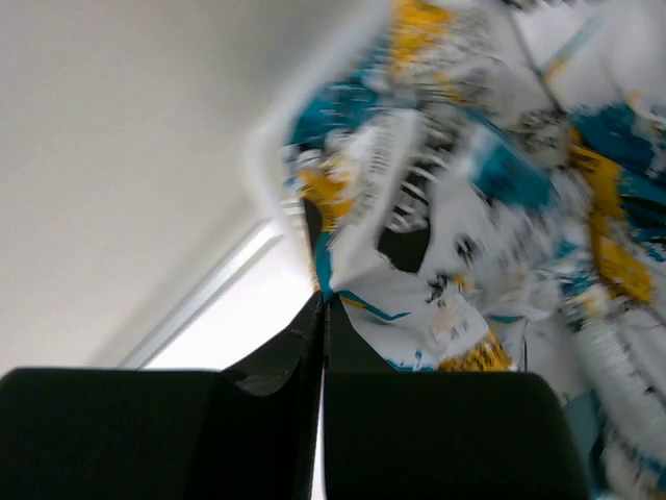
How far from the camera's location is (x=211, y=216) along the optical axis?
1.223 feet

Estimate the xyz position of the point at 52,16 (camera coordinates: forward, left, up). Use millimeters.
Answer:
(165, 118, 94)

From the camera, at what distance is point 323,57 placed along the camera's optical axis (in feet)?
0.883

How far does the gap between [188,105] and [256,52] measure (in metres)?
0.052

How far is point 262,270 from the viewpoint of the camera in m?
0.422

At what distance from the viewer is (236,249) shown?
0.437 meters

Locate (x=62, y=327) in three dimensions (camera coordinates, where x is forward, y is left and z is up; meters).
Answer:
(0.365, 0.252, -0.073)

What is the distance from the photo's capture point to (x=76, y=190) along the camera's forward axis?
0.246 metres

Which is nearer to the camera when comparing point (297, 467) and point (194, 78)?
point (297, 467)

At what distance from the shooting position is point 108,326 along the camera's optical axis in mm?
421

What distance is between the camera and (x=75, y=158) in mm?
227

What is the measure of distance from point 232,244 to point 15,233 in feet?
0.677

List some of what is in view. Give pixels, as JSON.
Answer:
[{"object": "crumpled shorts", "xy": [447, 260]}]

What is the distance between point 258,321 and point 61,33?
1.003 feet

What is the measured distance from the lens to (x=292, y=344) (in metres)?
0.095

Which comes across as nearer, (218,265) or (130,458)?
(130,458)

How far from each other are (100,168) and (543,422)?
0.898 ft

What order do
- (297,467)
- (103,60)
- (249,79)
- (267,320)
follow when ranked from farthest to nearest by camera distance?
1. (267,320)
2. (249,79)
3. (103,60)
4. (297,467)
